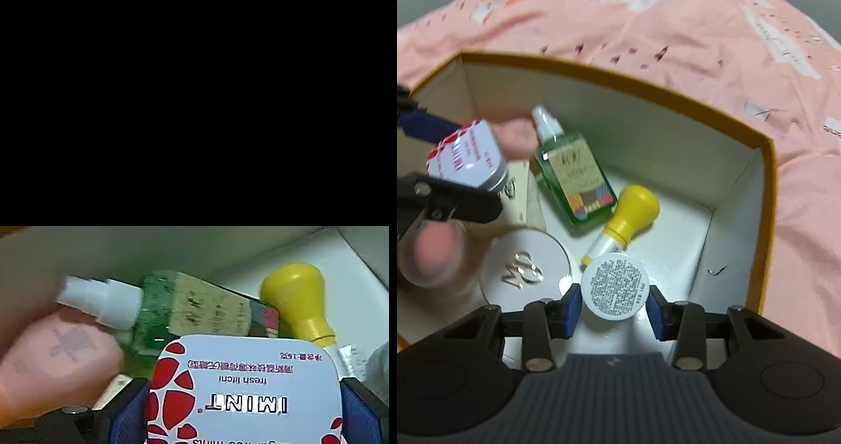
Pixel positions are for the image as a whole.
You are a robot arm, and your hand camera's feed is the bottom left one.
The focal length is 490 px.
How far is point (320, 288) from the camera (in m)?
0.278
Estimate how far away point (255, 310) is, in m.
0.258
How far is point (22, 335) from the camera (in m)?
0.216
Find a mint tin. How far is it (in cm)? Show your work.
Pixel: (243, 412)
Edge pixels: (147, 405), (342, 419)
Apparent size = √((342 - 147)² + (419 - 405)²) = 196 px
True size ≈ 5.5 cm
Depth = focal length · true size / apparent size = 490 · 5.5 / 196 = 13.8 cm
